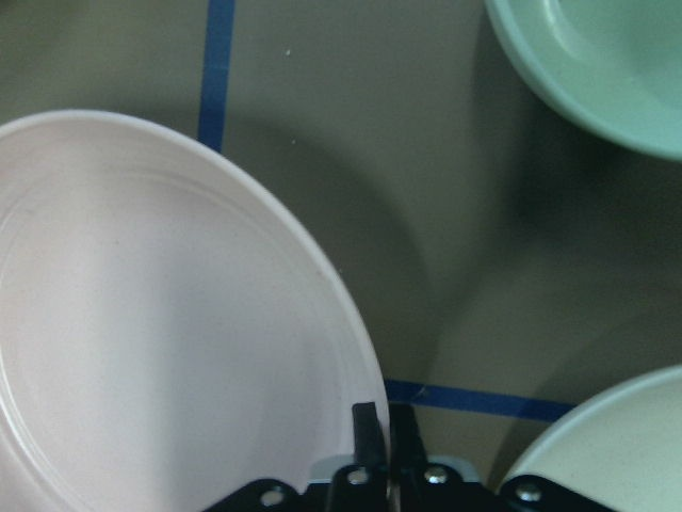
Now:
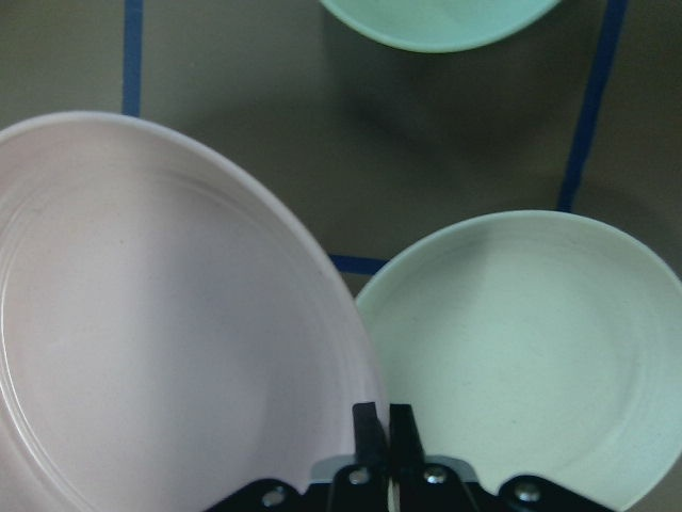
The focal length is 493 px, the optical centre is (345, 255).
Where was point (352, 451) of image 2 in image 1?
moved
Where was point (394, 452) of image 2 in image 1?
on the gripper
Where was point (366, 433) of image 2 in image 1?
on the gripper
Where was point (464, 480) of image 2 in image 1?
on the gripper
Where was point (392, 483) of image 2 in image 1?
on the gripper
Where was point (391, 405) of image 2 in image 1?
on the gripper
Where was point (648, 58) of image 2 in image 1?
out of view
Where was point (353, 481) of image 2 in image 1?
on the gripper
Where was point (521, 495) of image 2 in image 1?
on the gripper
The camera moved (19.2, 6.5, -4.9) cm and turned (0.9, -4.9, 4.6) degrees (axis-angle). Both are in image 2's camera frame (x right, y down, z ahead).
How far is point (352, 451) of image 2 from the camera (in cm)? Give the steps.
Match in image 1: it moved, so can't triangulate
Estimated depth ≈ 18.5 cm
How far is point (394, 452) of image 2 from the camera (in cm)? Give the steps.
Match in image 1: it moves with the camera, so can't triangulate
Estimated depth ≈ 12.9 cm
